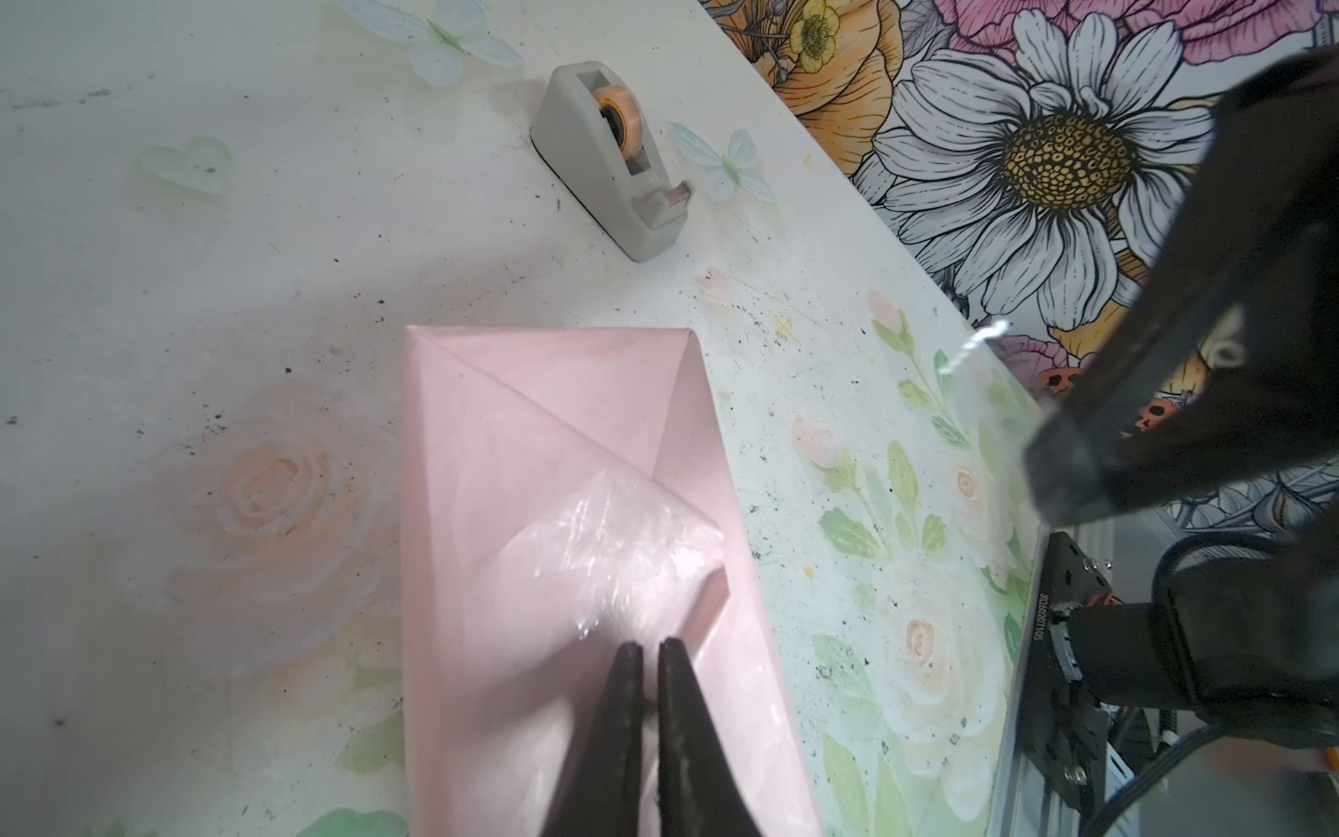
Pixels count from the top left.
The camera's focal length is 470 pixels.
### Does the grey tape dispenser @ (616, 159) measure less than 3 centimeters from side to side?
no

